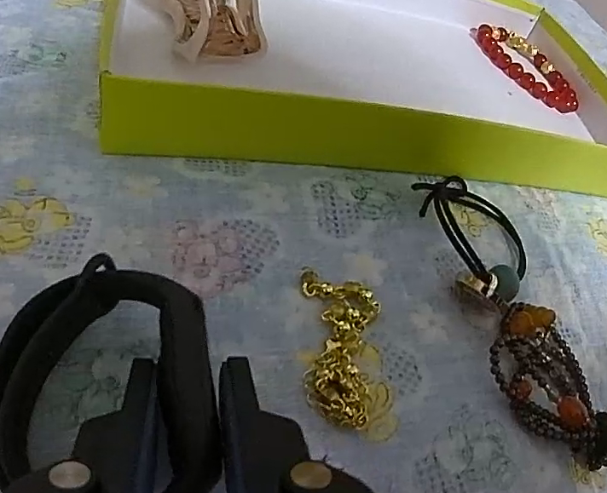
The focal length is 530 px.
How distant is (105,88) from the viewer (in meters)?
0.15

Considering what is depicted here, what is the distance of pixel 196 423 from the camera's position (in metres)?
0.10

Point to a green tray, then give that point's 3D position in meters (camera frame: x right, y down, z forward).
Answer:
[366,143], at (0.024, -0.037, 0.188)

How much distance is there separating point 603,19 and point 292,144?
1.39 meters

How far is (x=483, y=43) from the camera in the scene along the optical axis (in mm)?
301

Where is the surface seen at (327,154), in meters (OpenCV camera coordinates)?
(0.009, -0.033, 0.189)

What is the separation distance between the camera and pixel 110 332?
0.440 ft

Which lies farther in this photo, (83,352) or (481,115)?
(481,115)

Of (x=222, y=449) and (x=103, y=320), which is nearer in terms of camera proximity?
(x=222, y=449)

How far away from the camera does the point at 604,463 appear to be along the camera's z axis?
0.14m

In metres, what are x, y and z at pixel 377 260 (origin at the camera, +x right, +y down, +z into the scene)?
(0.025, 0.005, 0.176)

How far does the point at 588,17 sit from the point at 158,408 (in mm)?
568

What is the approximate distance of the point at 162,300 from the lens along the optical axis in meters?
0.12

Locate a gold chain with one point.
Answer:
[340,360]

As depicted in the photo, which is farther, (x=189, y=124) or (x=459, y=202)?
(x=459, y=202)

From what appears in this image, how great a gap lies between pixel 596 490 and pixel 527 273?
87mm

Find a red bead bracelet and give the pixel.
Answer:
(528, 71)

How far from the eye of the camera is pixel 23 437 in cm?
10.5

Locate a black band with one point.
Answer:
(59, 326)

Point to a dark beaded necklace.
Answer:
[549,386]

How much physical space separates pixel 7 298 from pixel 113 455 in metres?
0.07

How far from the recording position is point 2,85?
180 millimetres
